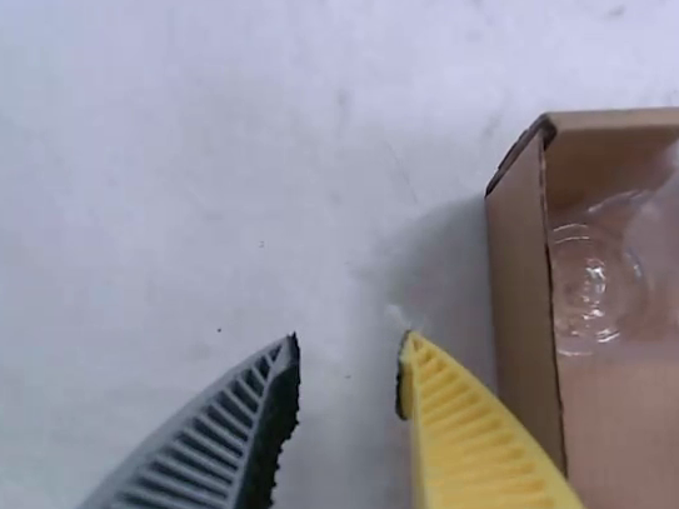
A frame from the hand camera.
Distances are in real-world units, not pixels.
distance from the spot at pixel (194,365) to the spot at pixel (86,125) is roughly 7.3 centimeters
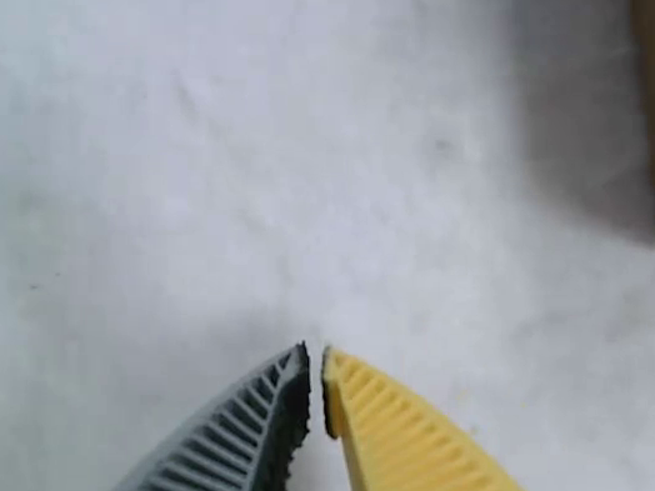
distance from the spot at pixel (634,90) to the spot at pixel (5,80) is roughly 21.0 centimeters
